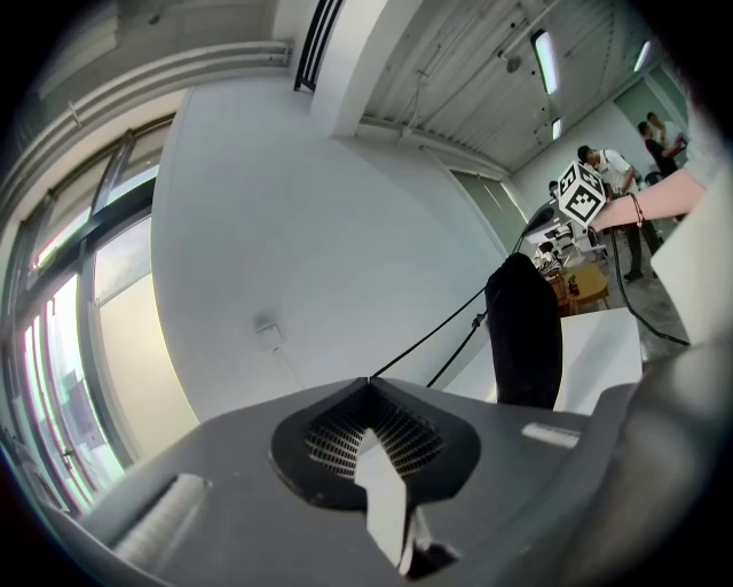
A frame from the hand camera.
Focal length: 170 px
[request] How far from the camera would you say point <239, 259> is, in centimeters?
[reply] 58.5 centimeters
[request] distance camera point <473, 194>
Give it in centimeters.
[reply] 208.7 centimeters
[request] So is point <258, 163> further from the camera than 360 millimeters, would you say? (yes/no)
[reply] yes
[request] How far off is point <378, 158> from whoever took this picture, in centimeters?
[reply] 115.6 centimeters
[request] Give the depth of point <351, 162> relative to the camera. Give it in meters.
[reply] 1.016 meters
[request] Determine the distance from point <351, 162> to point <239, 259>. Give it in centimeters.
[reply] 95.7 centimeters
